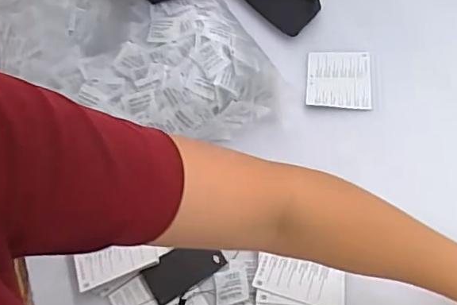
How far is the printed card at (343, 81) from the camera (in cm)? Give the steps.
Edges: (306, 81), (372, 81)
Actual span ~ 9.4 cm
Span in the image = 372 - 306 = 66 px
Focal length ~ 510 px
Distance from the camera = focal length * actual span / span in the image = 510 * 9.4 / 66 = 72.6 cm
